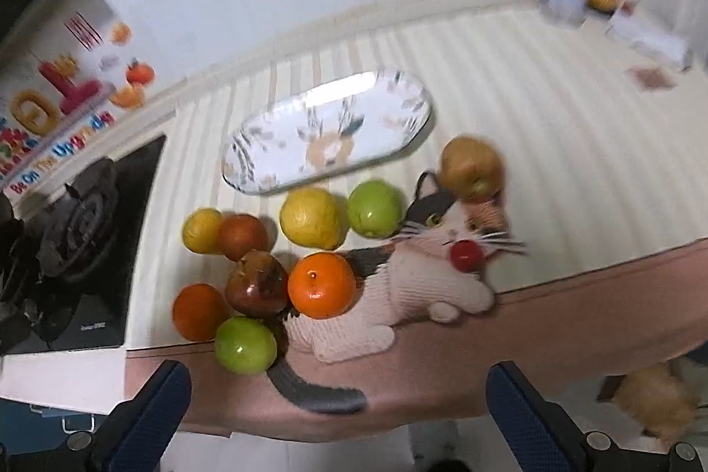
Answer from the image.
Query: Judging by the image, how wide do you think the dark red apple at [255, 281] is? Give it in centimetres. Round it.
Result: About 6 centimetres.
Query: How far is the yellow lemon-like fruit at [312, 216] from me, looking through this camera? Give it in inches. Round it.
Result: About 14 inches.
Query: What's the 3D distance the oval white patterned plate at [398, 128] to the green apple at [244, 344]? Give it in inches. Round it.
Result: About 12 inches.
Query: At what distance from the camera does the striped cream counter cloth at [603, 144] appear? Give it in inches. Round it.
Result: About 13 inches.
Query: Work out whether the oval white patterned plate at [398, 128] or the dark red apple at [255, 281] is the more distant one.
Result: The oval white patterned plate.
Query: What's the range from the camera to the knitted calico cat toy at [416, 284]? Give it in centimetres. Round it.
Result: About 34 centimetres.
